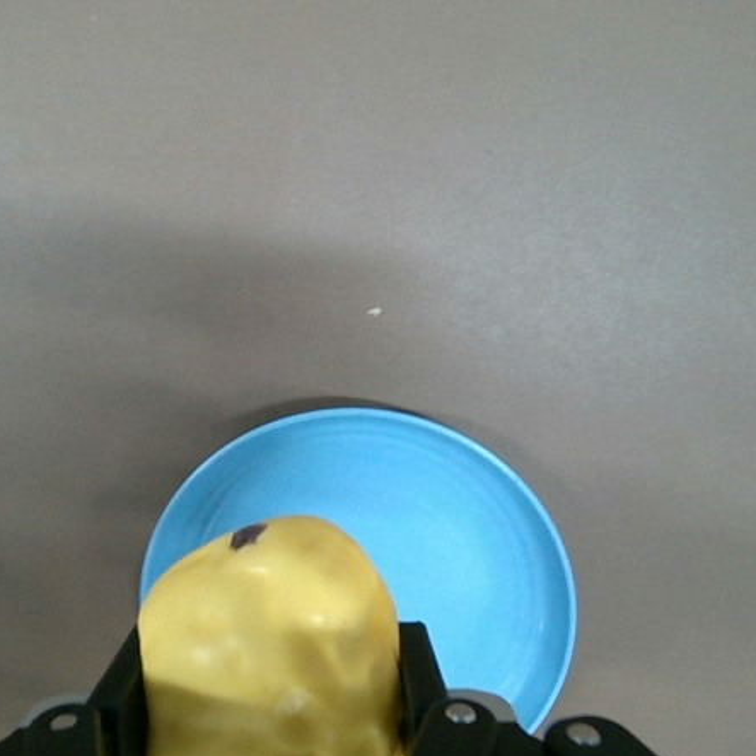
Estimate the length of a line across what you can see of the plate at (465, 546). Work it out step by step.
True span: about 17.8 cm
Edge pixels: (190, 477), (576, 608)
Apparent span = sqrt((576 - 190)^2 + (608 - 477)^2) = 408 px
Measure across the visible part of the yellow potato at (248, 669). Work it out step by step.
True span: about 5.2 cm
Edge pixels: (143, 673), (397, 665)
Apparent span = sqrt((397 - 143)^2 + (673 - 665)^2) = 254 px
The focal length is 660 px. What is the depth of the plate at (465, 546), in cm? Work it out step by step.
Depth = focal length * true span / apparent span = 660 * 17.8 / 408 = 28.8 cm
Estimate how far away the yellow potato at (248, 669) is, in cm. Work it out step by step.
Depth = focal length * true span / apparent span = 660 * 5.2 / 254 = 13.5 cm
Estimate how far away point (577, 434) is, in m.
0.30
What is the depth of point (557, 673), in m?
0.29
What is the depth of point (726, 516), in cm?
29.7
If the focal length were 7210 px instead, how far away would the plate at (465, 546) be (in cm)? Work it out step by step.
Depth = focal length * true span / apparent span = 7210 * 17.8 / 408 = 314.6 cm
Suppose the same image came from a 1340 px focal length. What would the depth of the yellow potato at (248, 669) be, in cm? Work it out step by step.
Depth = focal length * true span / apparent span = 1340 * 5.2 / 254 = 27.4 cm
